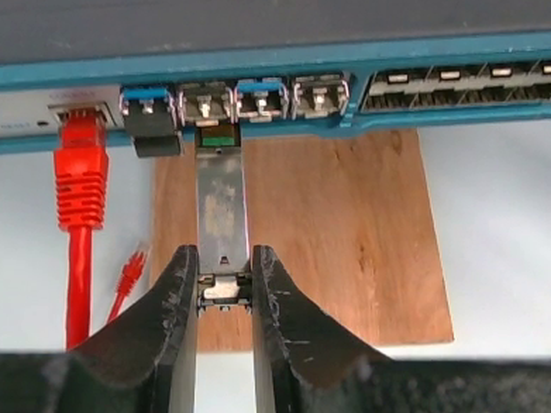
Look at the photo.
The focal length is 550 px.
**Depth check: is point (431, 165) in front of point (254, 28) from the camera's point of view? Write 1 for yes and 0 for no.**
0

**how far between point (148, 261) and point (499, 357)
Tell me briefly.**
Best guess: 26.8 cm.

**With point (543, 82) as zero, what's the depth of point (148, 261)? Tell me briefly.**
by 25.6 cm

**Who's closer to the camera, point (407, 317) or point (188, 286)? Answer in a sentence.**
That's point (188, 286).

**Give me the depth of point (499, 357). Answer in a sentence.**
I'd say 41.2 cm.

